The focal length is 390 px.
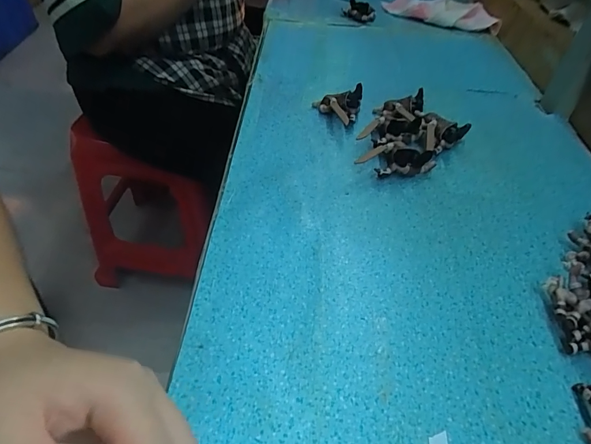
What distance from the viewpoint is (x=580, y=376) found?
0.881 ft

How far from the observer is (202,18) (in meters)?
0.63

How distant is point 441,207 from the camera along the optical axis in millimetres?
377

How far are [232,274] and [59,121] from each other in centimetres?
177.0

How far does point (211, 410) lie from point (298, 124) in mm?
321

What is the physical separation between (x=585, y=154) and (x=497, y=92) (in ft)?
0.50

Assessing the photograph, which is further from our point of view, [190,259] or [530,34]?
[190,259]

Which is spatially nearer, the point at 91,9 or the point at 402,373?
the point at 402,373

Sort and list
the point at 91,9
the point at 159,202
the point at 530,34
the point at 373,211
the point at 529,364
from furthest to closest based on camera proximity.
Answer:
1. the point at 159,202
2. the point at 530,34
3. the point at 91,9
4. the point at 373,211
5. the point at 529,364

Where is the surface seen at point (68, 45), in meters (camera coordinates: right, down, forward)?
(-0.319, -0.247, 0.562)

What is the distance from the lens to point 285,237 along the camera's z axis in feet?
1.13

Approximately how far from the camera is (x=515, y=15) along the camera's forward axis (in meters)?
0.66

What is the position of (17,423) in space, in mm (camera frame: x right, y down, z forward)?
(-104, 75, 150)

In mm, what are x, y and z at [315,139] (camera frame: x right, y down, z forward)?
(22, -94, 446)

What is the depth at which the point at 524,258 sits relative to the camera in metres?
0.34

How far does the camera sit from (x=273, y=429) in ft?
0.79

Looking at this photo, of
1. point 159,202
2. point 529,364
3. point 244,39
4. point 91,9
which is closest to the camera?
point 529,364

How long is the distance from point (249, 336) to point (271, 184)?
0.16 metres

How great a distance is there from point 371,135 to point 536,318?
0.24 meters

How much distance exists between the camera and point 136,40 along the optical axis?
620 millimetres

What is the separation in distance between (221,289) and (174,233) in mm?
1058

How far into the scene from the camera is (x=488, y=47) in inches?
25.23

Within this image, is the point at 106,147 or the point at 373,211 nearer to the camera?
the point at 373,211
